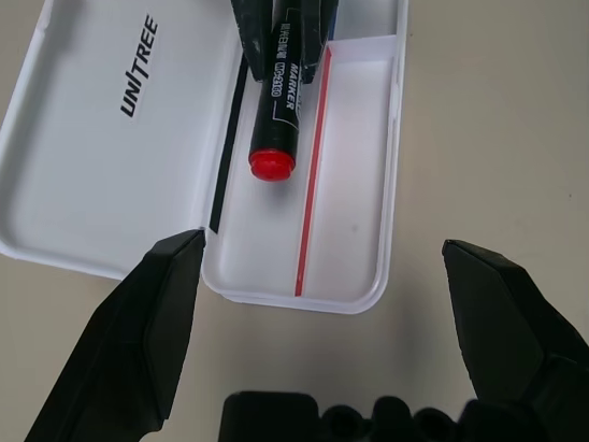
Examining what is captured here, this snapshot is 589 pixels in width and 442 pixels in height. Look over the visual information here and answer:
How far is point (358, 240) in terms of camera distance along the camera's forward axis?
0.20 metres

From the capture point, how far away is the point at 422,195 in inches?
7.85

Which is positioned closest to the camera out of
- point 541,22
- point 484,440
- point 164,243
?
point 484,440

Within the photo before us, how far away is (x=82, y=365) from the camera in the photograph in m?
0.07

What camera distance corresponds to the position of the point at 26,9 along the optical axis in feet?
1.05

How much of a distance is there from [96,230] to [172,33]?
0.11 metres

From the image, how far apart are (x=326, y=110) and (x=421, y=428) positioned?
184mm

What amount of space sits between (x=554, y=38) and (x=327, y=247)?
0.15 meters

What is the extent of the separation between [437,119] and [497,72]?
0.04 m

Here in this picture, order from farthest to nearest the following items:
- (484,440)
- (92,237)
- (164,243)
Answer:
(92,237) → (164,243) → (484,440)

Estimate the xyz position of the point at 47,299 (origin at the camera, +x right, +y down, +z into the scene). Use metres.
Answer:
(-0.137, 0.044, 0.232)

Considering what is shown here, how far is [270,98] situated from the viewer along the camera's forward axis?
0.558ft

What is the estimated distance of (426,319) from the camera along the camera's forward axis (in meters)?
0.18

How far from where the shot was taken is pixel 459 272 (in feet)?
0.36

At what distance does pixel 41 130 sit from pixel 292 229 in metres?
0.11

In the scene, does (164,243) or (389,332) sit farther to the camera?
(389,332)

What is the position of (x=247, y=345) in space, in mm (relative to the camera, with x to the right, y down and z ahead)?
(-22, 58, 197)

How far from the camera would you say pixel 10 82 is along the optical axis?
0.30m

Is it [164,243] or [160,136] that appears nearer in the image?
[164,243]

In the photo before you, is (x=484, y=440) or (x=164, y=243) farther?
(x=164, y=243)

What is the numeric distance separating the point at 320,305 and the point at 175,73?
13.6 cm

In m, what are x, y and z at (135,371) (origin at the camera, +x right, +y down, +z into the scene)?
(-0.030, 0.028, 0.079)

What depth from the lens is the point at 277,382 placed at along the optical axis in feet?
0.62
